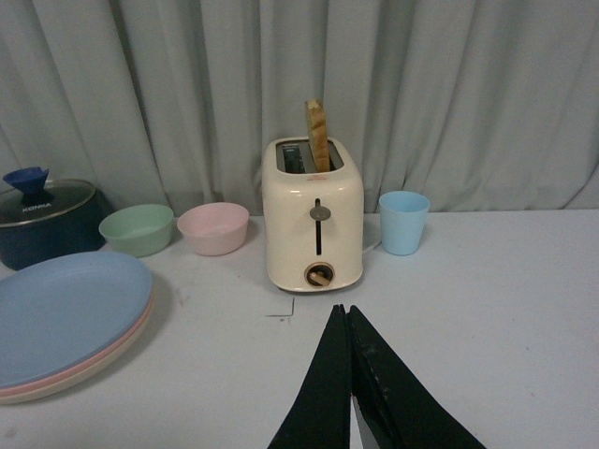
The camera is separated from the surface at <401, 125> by 59.8 cm.
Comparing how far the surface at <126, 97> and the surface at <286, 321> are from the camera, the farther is the surface at <126, 97>.
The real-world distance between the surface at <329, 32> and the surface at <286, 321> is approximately 40.5 cm.
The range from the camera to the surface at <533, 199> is 69.0 cm.
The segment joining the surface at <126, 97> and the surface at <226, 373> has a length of 45.5 cm.
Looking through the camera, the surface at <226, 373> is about 40.6 cm away.
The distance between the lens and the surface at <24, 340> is 44.9 cm.
